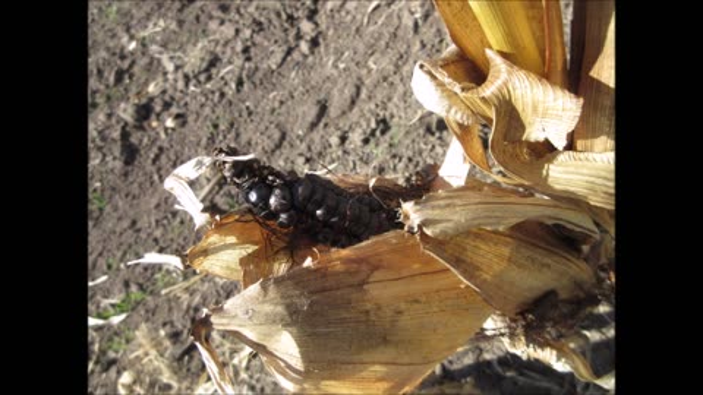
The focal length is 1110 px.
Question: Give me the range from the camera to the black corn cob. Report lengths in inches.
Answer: The camera's distance to the black corn cob comes out to 23.5 inches.

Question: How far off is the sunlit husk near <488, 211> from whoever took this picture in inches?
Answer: The sunlit husk near <488, 211> lies at roughly 23.4 inches from the camera.

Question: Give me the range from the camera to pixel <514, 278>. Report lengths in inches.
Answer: The distance between the lens and pixel <514, 278> is 24.4 inches.

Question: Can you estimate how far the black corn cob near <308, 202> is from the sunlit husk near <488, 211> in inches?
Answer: The distance separating the sunlit husk near <488, 211> and the black corn cob near <308, 202> is roughly 3.8 inches.

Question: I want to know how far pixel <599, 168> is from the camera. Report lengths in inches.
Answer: The distance between the lens and pixel <599, 168> is 23.3 inches.

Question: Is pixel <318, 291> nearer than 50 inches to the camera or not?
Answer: Yes

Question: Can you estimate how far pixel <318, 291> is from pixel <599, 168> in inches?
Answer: The actual distance between pixel <599, 168> and pixel <318, 291> is close to 6.5 inches.

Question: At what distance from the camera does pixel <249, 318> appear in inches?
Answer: Pixel <249, 318> has a depth from the camera of 23.7 inches.

